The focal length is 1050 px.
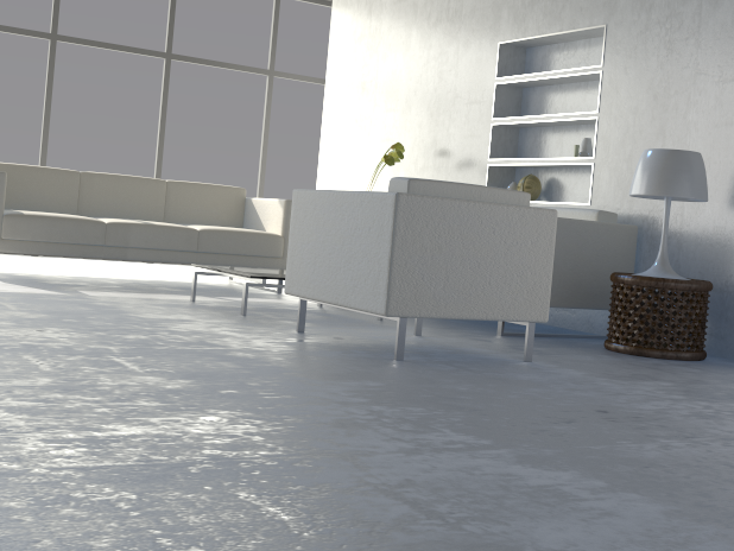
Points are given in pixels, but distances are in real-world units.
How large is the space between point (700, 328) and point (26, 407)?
3.24 m

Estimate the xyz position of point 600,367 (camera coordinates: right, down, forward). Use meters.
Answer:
(0.90, 0.36, 4.11)

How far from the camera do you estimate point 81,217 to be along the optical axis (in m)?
5.93

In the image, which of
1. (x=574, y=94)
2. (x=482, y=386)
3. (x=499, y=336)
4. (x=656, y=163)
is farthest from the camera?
(x=574, y=94)

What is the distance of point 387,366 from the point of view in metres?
3.57

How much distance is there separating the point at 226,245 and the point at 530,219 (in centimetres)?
280

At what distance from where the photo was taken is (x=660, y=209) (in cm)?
531

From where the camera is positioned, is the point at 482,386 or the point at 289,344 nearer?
the point at 482,386

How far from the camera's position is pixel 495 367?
12.5 feet

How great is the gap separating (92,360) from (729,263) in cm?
311

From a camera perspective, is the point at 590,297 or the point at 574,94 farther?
the point at 574,94

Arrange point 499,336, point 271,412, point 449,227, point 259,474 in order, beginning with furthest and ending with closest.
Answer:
1. point 499,336
2. point 449,227
3. point 271,412
4. point 259,474

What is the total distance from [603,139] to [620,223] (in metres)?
0.58

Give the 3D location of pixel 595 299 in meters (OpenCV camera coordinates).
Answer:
(1.14, 0.12, 5.28)

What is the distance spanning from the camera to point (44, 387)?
8.49ft

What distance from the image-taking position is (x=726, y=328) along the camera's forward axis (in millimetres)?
4939

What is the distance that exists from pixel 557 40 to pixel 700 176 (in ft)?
6.13

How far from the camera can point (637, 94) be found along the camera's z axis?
548cm

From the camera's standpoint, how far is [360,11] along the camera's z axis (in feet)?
26.1

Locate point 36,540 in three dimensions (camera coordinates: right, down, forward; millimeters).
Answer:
(-449, 360, 1435)

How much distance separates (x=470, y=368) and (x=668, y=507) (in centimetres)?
177

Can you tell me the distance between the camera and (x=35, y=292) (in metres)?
5.13

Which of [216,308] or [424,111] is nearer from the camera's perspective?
[216,308]
